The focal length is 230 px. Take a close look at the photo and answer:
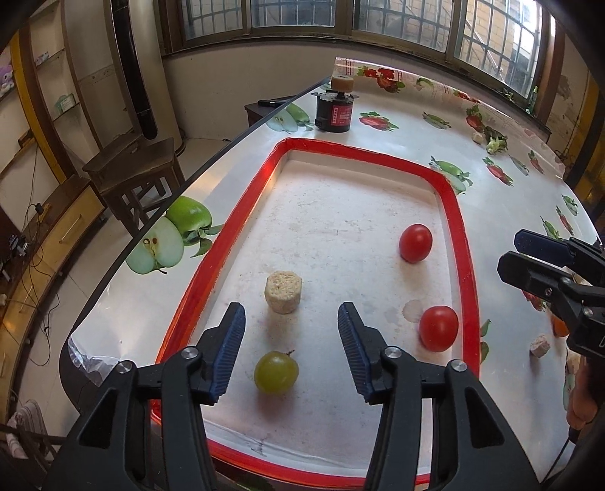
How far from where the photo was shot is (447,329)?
0.419 ft

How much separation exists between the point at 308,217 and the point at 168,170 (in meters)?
0.85

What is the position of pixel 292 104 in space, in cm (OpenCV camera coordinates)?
(0.3, -23.9, 33.8)

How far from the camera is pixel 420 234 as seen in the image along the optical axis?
171 mm

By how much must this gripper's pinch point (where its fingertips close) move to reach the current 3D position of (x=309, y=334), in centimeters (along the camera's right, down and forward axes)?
(1.3, 2.6, 2.4)

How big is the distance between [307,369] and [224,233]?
0.12m

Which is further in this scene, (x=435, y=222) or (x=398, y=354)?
(x=435, y=222)

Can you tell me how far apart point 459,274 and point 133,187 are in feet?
3.53

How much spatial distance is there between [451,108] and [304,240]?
60.6 cm

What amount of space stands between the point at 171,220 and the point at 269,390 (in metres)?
0.17

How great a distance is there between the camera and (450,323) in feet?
0.42

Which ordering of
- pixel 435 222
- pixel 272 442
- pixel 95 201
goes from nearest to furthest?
1. pixel 272 442
2. pixel 435 222
3. pixel 95 201

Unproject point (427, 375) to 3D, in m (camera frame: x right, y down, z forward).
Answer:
(0.050, 0.047, 0.065)

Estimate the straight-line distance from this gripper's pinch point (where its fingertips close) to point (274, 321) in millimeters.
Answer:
37

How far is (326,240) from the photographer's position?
203 millimetres

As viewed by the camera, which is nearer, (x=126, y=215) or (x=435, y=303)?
(x=435, y=303)

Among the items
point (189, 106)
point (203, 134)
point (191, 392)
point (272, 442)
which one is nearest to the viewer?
point (191, 392)

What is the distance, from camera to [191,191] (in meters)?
0.22

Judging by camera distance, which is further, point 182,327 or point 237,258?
point 237,258

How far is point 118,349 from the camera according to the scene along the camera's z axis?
13.5 centimetres

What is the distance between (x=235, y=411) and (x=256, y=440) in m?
0.02

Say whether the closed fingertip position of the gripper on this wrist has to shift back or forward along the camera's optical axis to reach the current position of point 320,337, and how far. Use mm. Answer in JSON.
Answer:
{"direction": "forward", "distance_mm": 23}

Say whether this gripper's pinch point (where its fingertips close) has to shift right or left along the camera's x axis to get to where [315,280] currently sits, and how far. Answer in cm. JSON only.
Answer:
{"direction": "right", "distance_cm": 1.9}

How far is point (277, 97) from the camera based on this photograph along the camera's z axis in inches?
52.16

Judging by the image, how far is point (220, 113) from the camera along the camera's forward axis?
1560mm

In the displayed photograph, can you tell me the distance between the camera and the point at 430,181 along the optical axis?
0.24m

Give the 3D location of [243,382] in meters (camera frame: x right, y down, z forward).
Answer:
(-0.031, 0.089, 0.134)
